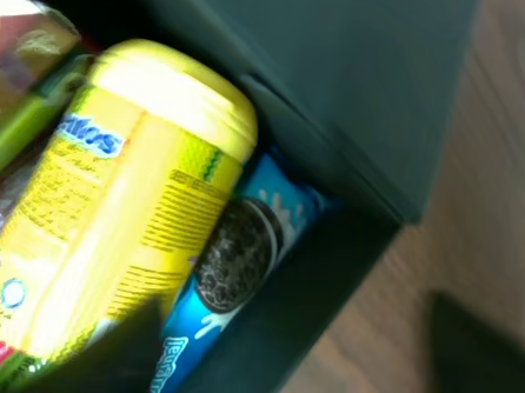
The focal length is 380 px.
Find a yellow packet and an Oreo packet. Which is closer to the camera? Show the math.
Yellow packet: pixel (119, 205), depth ≈ 10.3 cm
Oreo packet: pixel (237, 252), depth ≈ 15.1 cm
Depths: 10.3 < 15.1
Closer: yellow packet
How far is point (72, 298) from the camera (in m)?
0.101
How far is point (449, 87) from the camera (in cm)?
17.8
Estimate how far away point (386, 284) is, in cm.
23.9
